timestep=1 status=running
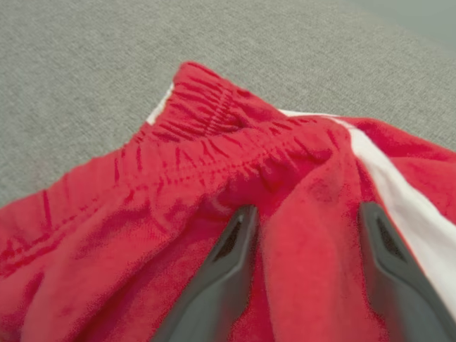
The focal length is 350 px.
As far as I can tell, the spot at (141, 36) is 8.7 inches from the camera.
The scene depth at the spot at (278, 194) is 4.3 inches.
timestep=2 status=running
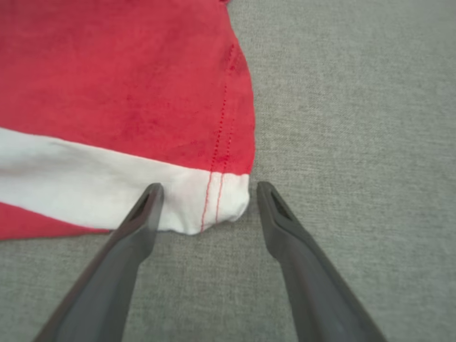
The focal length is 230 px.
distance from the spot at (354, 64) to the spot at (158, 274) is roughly 6.4 inches
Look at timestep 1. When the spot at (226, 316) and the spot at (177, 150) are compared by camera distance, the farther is the spot at (177, 150).
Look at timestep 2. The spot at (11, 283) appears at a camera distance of 3.3 inches.
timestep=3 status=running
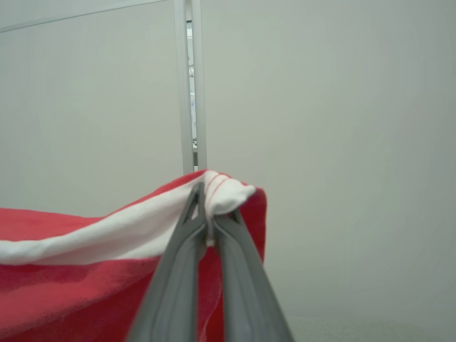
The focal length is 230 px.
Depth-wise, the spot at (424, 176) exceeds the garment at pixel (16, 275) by 25.0 inches.
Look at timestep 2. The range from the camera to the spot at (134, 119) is 4.0 inches.
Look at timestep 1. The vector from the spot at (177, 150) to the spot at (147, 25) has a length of 5.8 inches.
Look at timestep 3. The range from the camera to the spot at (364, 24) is 29.0 inches.
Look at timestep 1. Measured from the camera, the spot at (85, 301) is 3.6 inches away.
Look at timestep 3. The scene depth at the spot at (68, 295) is 4.3 inches.
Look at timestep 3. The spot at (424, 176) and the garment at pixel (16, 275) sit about 37.6 inches from each other.
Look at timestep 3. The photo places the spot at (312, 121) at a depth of 30.1 inches.
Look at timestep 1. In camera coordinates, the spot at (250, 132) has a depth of 4.5 inches.
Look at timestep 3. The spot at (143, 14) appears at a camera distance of 30.2 inches.
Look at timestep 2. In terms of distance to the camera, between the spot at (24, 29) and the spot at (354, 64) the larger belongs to the spot at (354, 64).
